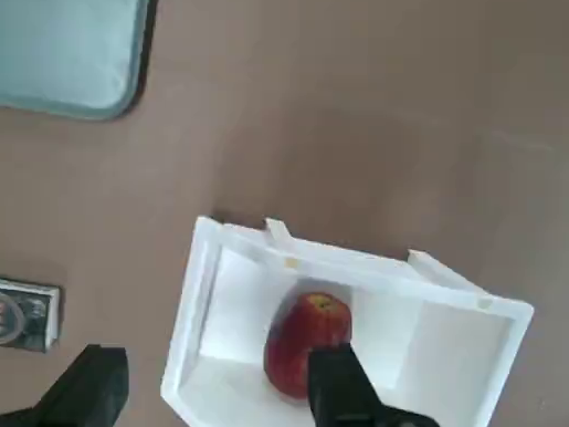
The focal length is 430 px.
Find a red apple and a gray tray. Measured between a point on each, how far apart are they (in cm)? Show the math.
Red apple: at (318, 320), depth ≈ 33.6 cm
Gray tray: at (34, 29), depth ≈ 33.2 cm
Gap across the image ≈ 31.9 cm
Depth gap = 33.6 - 33.2 = 0.4 cm
Total distance = √(gap across the image² + depth gap²) = √(31.9² + 0.4²) = 31.9 cm
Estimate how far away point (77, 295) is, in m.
0.379
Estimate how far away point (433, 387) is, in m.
0.360
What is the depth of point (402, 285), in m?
0.276
